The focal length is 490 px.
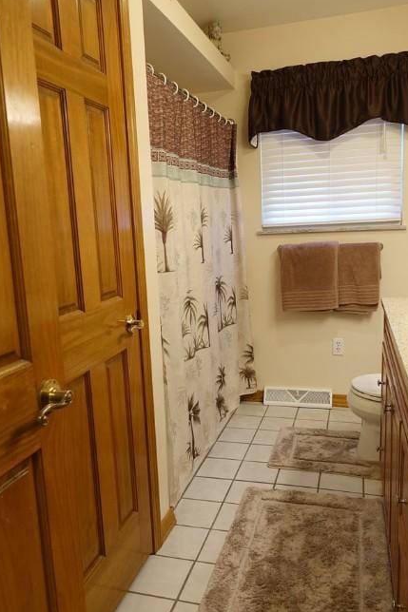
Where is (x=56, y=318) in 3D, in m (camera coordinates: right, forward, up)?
(-0.32, 1.05, -0.03)

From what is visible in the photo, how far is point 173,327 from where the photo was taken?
2121mm

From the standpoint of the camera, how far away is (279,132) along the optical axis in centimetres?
314

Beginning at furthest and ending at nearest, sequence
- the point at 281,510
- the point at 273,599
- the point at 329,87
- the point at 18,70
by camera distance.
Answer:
the point at 329,87
the point at 281,510
the point at 273,599
the point at 18,70

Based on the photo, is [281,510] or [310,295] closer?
[281,510]

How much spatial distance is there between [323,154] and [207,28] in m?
1.04

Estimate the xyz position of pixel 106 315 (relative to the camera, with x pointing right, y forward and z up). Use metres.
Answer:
(-0.30, 1.51, -0.03)

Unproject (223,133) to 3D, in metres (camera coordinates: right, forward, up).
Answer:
(0.12, 2.93, 1.04)

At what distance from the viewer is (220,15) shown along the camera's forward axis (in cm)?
283

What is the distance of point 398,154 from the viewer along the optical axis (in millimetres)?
2953

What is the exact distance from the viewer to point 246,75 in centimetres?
313

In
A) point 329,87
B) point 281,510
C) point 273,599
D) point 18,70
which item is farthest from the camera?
point 329,87

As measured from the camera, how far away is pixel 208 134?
2686mm

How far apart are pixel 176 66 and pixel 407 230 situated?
66.5 inches

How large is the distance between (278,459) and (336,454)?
0.31m

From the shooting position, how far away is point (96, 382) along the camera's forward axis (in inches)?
58.1

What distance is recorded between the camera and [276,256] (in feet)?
10.7

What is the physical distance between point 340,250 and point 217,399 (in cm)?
120

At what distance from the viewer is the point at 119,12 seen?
5.19 feet

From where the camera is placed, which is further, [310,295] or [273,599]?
[310,295]

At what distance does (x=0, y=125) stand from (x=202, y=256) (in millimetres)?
1735

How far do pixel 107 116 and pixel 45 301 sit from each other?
2.59 ft

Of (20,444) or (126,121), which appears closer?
(20,444)
